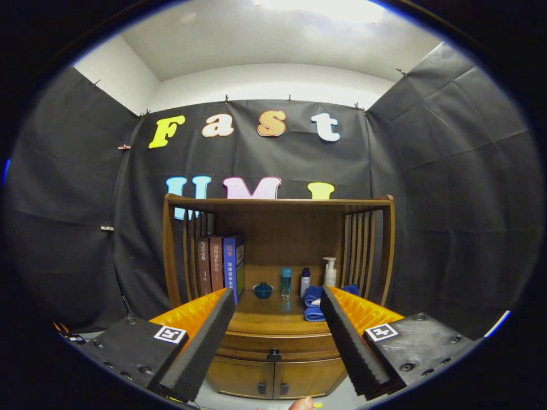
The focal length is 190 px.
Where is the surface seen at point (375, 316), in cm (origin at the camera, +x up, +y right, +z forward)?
(-7.6, 6.1, 8.0)

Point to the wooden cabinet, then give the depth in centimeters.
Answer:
(277, 250), 73.0 centimeters

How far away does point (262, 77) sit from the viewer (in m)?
1.53

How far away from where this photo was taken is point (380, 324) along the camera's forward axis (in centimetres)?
7.1

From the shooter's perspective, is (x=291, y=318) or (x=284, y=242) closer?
(x=291, y=318)

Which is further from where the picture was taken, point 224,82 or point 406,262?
point 224,82

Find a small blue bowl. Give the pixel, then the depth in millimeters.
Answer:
(262, 290), 610 millimeters

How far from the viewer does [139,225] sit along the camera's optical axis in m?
1.06

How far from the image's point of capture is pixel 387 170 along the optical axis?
1.04 m

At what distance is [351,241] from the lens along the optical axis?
2.078 feet

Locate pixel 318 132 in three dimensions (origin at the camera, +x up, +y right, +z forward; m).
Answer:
(0.602, 0.324, 1.235)

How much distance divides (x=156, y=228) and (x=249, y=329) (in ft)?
3.29

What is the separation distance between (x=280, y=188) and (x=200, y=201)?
2.352 ft

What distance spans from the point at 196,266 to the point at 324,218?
0.53m

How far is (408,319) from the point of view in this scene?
0.06 m

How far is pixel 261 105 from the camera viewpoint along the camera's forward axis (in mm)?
1363

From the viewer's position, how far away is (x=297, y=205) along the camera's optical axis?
0.43m

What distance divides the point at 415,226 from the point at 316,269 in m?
0.60

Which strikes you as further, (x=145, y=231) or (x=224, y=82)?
(x=224, y=82)

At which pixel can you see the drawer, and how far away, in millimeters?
(273, 343), 344 millimeters
